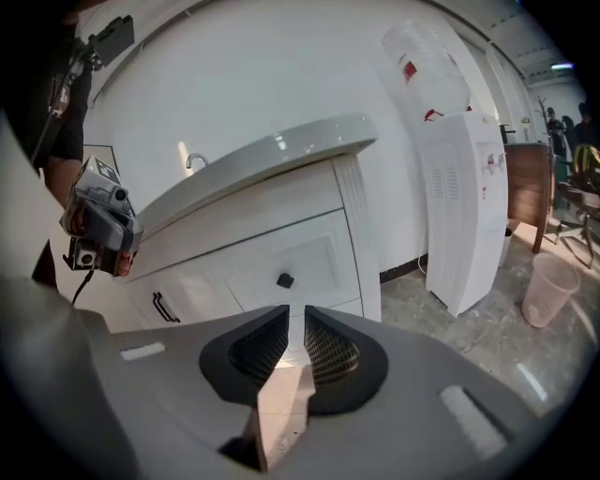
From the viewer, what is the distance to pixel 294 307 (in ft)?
1.075

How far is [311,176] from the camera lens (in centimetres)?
24.2

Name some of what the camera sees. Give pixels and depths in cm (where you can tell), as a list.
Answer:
- drawer [314, 254]: 29.1 cm
- water dispenser [464, 207]
- square black knob [286, 280]: 29.1 cm
- black bar handle [162, 308]
- pale bin [548, 286]

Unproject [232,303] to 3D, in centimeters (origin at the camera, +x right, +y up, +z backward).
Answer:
(-16.2, -17.0, -32.3)

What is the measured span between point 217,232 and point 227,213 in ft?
0.156

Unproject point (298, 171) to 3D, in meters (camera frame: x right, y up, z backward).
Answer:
(0.004, 0.117, -0.238)

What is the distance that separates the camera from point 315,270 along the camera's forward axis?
0.303m

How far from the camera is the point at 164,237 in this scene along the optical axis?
0.267m

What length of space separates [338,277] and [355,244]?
0.285ft

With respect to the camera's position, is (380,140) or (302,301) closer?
(302,301)

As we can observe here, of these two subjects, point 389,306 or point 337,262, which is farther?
point 389,306

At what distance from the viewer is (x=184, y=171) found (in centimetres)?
66.0

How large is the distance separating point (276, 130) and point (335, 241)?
655 millimetres

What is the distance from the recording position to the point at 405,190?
67.7 cm

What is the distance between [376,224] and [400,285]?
0.467 m

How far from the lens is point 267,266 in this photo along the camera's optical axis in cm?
29.6

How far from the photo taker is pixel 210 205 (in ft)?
0.827

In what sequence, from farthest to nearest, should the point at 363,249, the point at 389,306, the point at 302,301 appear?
the point at 389,306, the point at 302,301, the point at 363,249
